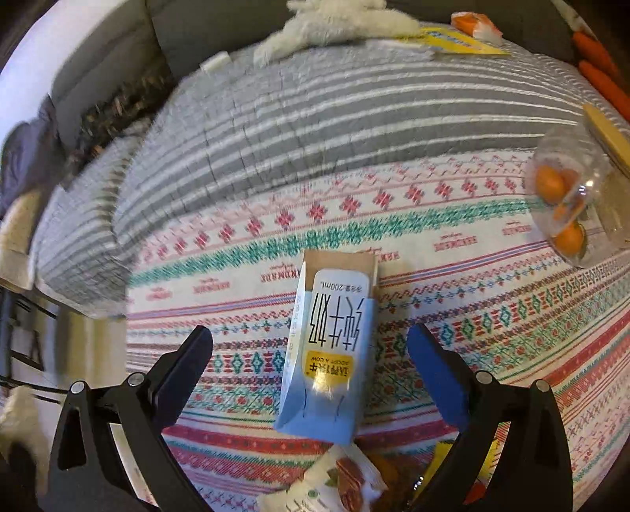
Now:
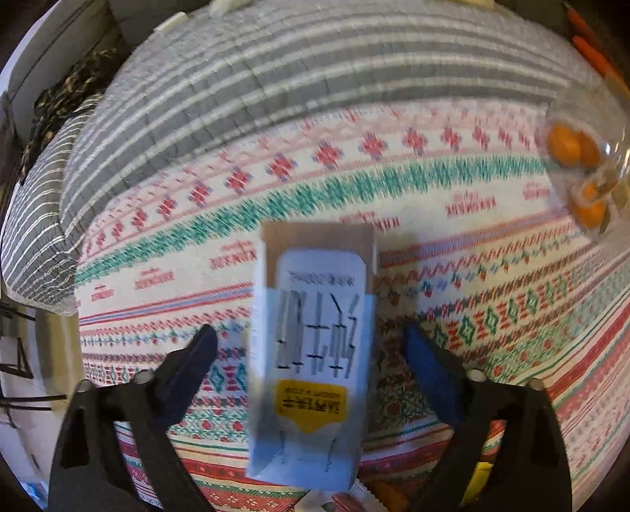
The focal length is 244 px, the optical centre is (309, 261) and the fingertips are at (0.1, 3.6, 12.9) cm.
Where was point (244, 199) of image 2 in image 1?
[289, 233]
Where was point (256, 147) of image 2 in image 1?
[299, 194]
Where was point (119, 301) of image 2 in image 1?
[176, 301]
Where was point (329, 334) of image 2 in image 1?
[343, 321]
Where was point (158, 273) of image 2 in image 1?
[216, 282]
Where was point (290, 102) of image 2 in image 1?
[324, 160]
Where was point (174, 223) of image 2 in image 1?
[233, 246]
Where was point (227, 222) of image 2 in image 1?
[275, 249]
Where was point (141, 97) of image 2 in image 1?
[203, 139]
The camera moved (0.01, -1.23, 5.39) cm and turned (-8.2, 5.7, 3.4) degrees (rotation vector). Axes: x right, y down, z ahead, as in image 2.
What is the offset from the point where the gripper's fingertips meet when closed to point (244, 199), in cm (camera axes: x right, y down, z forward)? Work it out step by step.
Match in image 1: (289, 233)
Lens distortion: too large to triangulate
Depth ≈ 13.7 cm
Right of the camera ≈ -3.9 cm
Down from the camera ≈ -3.7 cm
From the fingertips = (right, down, depth) - fingertips = (-3.9, -3.7, 13.7) - (0.1, 3.6, 12.9) = (-4.0, -7.3, 0.8) cm
Between the fingers? no
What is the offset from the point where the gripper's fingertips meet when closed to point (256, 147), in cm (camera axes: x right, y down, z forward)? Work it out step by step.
Match in image 1: (299, 194)
Lens distortion: too large to triangulate
Depth ≈ 14.3 cm
Right of the camera ≈ -3.4 cm
Down from the camera ≈ -7.4 cm
From the fingertips = (right, down, depth) - fingertips = (-3.4, -7.4, 14.3) - (0.1, 3.6, 12.9) = (-3.5, -11.0, 1.4) cm
Between the fingers? no
